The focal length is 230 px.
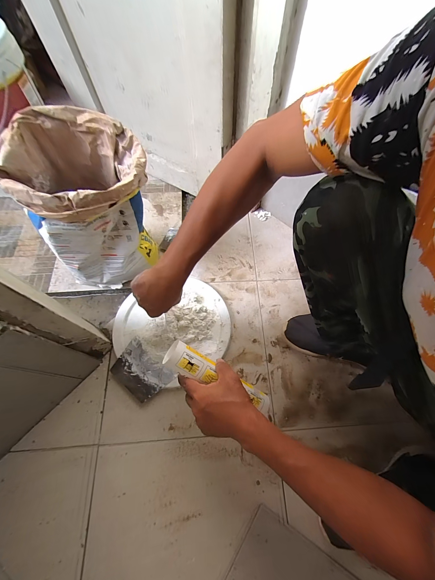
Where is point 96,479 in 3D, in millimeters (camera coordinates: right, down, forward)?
(-259, 415, 474)

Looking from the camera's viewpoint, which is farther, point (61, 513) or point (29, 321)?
point (61, 513)

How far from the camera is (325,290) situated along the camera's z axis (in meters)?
0.356

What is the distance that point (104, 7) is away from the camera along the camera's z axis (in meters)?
0.598

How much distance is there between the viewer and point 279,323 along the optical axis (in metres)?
0.633

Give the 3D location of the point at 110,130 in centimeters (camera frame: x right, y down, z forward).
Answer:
(-19.6, -29.1, 47.0)

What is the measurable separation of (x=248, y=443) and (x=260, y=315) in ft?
1.246

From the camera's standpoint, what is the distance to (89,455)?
495 millimetres

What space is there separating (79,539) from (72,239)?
61.7 centimetres

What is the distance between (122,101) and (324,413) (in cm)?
108.9

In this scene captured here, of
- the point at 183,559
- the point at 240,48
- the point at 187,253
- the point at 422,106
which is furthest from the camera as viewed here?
the point at 240,48

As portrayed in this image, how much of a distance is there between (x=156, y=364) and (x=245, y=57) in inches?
28.96

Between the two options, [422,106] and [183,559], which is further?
[183,559]

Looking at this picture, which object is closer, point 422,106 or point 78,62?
point 422,106

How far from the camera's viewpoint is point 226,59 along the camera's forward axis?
529 mm

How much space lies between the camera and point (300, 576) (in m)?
0.387

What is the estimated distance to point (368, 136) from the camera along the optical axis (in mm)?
215

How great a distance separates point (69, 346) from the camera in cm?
48.0

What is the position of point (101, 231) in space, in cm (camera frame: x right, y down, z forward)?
(-25.6, -12.3, 54.3)

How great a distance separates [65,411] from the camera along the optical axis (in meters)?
0.539

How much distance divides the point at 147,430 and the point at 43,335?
30.3 centimetres

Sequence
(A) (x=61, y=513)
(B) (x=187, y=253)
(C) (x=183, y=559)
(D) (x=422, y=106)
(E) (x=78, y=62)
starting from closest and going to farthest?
(D) (x=422, y=106)
(B) (x=187, y=253)
(C) (x=183, y=559)
(A) (x=61, y=513)
(E) (x=78, y=62)

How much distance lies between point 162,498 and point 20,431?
354 millimetres
